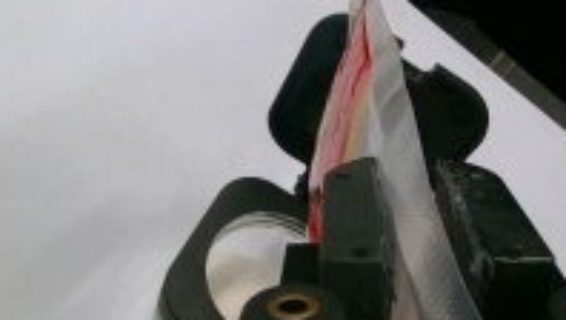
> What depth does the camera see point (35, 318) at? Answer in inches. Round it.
11 in
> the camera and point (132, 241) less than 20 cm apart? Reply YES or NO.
NO
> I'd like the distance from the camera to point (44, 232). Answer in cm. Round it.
31 cm
